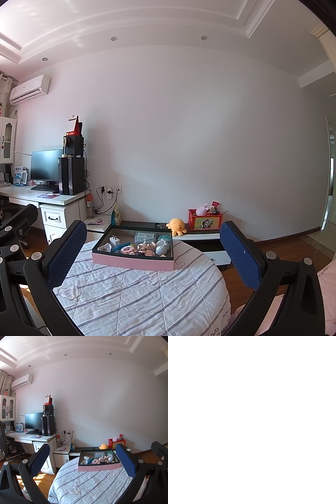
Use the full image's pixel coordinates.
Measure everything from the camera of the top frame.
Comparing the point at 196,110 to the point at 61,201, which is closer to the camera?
the point at 61,201

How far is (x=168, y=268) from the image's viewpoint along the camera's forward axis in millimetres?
442

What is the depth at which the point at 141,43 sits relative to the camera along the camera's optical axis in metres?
1.574

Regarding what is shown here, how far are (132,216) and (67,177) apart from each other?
79.4cm

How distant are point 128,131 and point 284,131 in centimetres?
205.0

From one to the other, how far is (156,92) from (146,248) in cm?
160.3

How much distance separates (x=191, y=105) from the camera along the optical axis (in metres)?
1.667

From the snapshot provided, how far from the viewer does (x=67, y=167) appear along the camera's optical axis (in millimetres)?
1272

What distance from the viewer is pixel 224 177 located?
5.523ft

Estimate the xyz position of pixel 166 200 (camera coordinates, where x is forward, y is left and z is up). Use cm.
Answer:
(165.3, 1.3, -34.3)

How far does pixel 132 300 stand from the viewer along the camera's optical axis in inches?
11.52

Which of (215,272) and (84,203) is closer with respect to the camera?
(215,272)

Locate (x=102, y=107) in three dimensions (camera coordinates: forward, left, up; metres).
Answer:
(1.619, 0.729, 0.698)

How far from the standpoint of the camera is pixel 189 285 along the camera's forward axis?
0.368 meters

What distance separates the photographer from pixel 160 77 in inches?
65.01

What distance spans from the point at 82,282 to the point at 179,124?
1598mm

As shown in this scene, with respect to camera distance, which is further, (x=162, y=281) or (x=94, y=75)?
(x=94, y=75)
